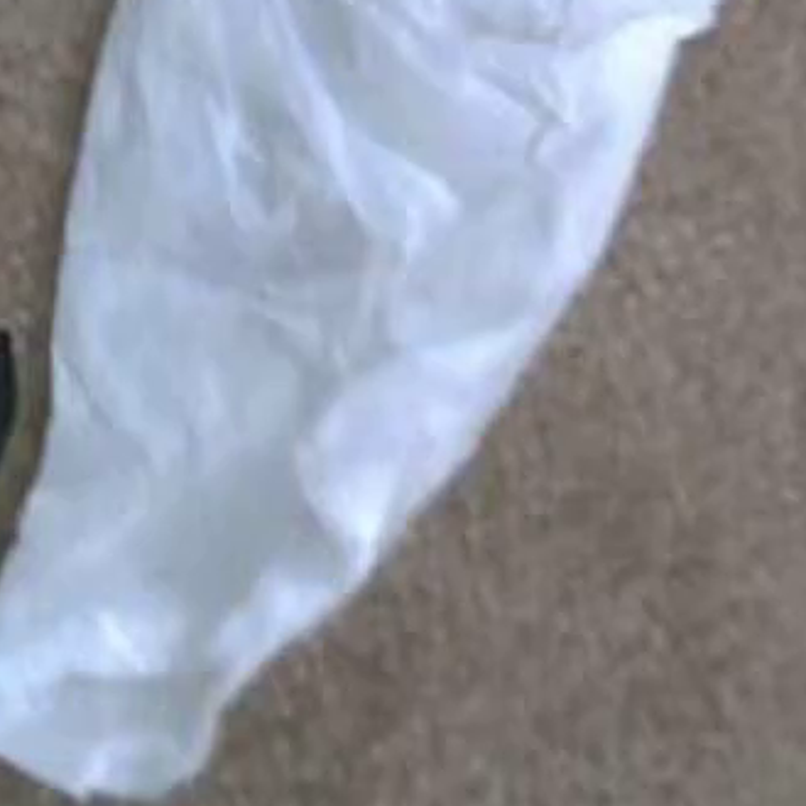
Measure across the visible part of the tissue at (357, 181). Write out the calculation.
True size: about 7.3 cm
Endpoints: (92, 92), (598, 263)
Apparent size = sqrt((598 - 92)^2 + (263 - 92)^2) = 534 px
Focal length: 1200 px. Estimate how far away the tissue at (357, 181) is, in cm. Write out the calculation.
Depth = focal length * true size / apparent size = 1200 * 7.3 / 534 = 16.4 cm
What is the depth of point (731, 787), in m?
0.171
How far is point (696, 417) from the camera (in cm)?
17.6
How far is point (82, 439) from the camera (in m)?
0.164
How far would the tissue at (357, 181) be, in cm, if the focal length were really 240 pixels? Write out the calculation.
Depth = focal length * true size / apparent size = 240 * 7.3 / 534 = 3.3 cm
